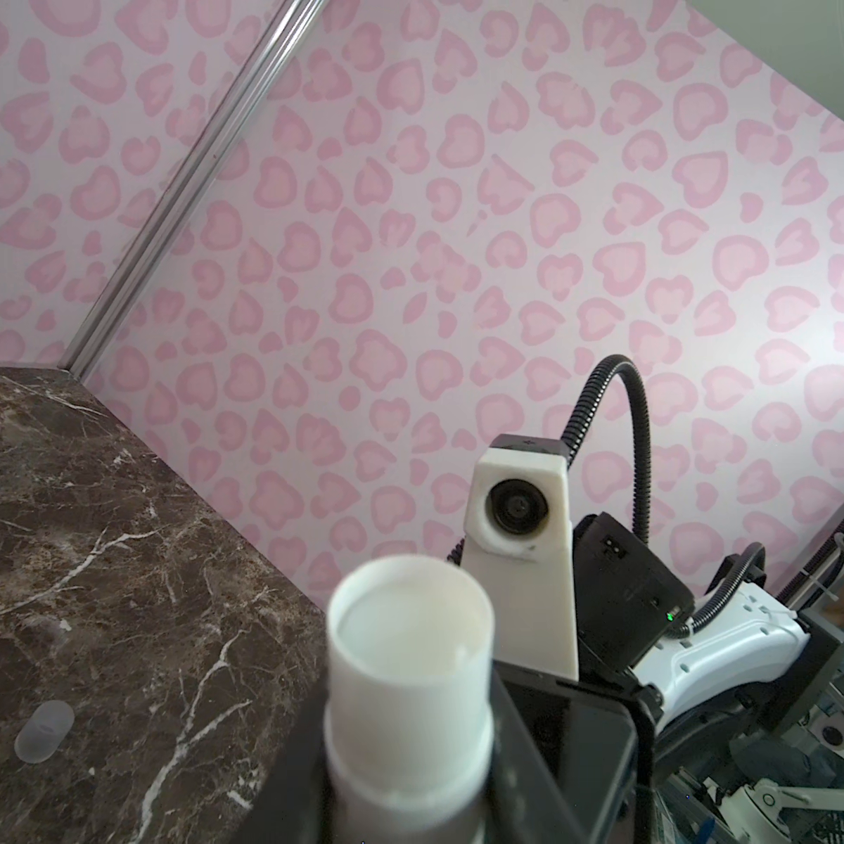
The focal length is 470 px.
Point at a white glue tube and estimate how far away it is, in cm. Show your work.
Position in the image: (410, 608)
Opposite edges: (329, 698), (488, 700)
Size in pixels = √((488 − 329)² + (700 − 698)²) = 159 px
Actual size ≈ 2.1 cm
Distance = focal length × actual size ÷ size in pixels = 470 × 2.1 ÷ 159 = 6.2 cm
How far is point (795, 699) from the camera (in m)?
0.353
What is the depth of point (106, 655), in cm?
40.6
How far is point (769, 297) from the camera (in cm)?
64.8
